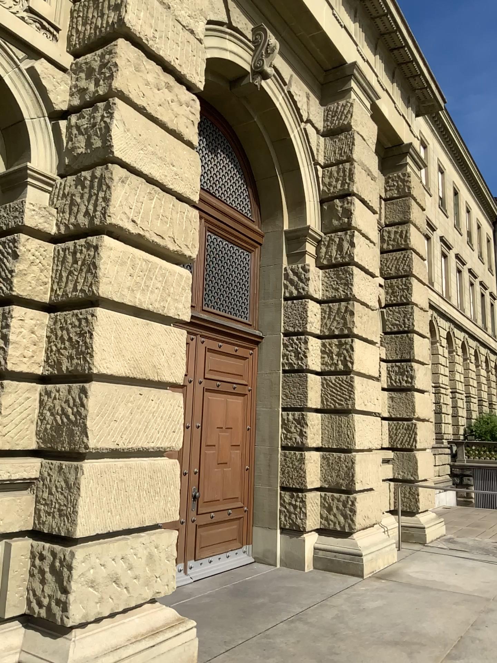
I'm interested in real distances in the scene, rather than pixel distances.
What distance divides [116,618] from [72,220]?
272cm

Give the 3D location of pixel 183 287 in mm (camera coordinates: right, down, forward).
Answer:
(-508, -294, 4395)

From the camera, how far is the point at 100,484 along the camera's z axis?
3.61 meters

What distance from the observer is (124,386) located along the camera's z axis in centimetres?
383

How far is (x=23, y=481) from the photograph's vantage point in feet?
11.8

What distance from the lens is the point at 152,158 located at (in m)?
4.16

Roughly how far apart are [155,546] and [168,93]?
3473 millimetres

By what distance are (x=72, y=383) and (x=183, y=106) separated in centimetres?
248

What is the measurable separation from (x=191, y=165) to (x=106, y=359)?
186 cm

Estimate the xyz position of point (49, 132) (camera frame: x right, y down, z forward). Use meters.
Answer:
(-1.48, -1.43, 4.11)

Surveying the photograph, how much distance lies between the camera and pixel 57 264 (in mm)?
3889

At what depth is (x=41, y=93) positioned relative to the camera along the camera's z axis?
13.4 ft

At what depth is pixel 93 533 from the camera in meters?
3.51

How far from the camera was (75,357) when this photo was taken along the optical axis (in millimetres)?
3754

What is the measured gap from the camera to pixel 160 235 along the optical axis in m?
4.15

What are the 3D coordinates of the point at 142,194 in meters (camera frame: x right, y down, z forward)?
(-0.77, -0.95, 4.04)

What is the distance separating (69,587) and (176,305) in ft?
6.71
